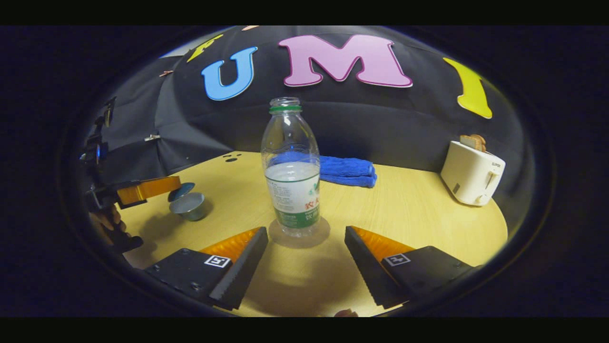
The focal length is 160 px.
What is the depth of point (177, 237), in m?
0.22
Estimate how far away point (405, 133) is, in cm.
41.8
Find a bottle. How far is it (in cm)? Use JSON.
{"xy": [288, 150], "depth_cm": 16.5}
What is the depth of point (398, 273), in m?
0.06
